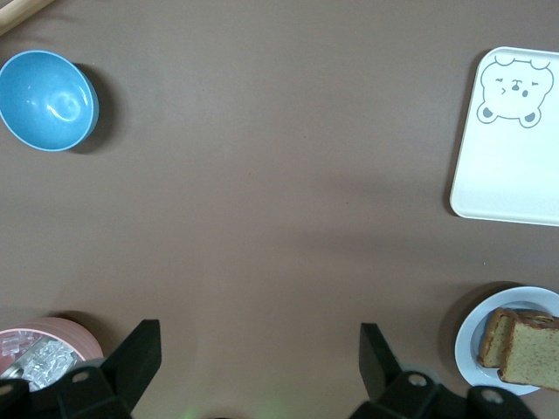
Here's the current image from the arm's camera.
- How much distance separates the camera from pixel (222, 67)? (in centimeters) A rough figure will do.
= 51
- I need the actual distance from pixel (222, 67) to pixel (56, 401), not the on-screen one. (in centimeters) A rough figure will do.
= 50
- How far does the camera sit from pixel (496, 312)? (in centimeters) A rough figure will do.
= 58
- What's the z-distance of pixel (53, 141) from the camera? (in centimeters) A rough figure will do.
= 51
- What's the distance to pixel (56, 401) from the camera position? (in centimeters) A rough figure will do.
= 10
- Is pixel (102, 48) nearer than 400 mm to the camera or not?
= no
